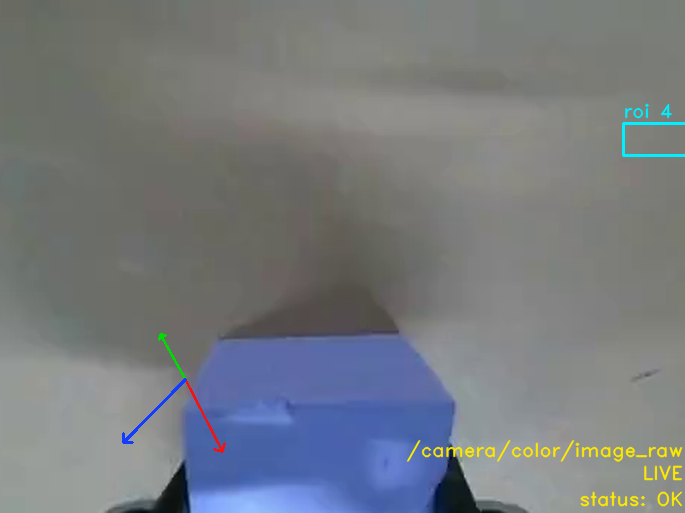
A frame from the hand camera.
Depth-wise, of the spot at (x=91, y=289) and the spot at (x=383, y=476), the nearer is the spot at (x=383, y=476).
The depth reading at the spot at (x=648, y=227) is 7.5 inches.
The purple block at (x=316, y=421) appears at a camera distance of 4.8 inches.
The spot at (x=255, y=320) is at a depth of 7.1 inches.
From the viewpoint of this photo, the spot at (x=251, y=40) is 6.7 inches away.
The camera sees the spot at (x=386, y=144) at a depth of 7.0 inches.
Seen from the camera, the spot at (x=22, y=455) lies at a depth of 7.0 inches.
